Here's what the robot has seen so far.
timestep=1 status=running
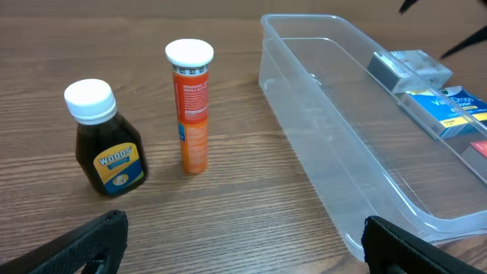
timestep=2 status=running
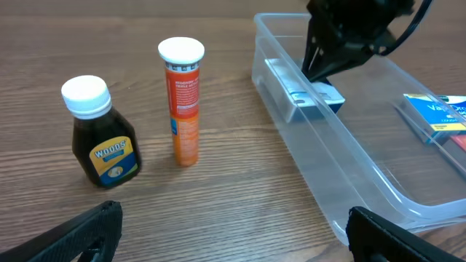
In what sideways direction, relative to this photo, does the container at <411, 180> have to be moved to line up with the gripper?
left

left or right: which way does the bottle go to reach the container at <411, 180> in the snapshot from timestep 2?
right

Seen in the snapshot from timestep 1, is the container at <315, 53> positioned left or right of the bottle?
right

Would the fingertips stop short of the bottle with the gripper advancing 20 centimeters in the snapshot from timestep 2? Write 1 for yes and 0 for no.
0

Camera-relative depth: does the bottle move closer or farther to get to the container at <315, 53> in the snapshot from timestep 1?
farther

